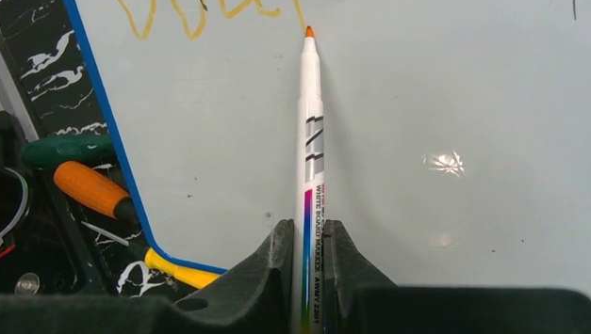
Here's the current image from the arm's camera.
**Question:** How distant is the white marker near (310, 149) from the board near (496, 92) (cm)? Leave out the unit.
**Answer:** 7.7

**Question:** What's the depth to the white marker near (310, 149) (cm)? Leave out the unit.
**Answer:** 14.2

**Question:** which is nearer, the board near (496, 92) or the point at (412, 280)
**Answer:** board near (496, 92)

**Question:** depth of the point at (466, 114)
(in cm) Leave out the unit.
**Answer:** 16.2

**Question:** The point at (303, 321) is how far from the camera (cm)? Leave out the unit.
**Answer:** 10.6

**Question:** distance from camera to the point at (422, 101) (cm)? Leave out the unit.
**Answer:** 16.6

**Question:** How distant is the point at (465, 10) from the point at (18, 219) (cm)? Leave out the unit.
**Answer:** 34.8

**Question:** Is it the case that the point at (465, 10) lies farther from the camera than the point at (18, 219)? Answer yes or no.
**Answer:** No.

